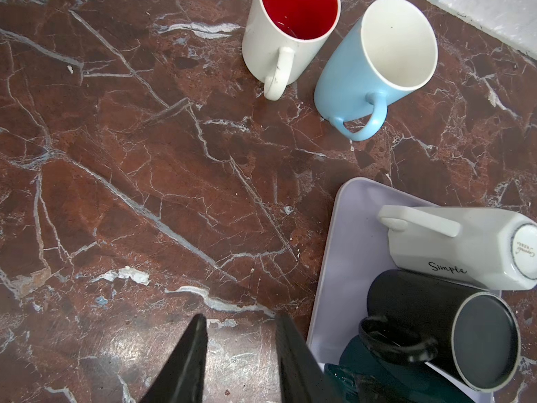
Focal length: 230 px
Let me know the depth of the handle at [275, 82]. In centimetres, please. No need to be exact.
23 cm

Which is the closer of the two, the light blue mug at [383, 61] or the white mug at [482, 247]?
The white mug

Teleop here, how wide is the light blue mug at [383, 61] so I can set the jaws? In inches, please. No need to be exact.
3 in

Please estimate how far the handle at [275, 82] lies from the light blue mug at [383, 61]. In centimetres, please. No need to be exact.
13 cm

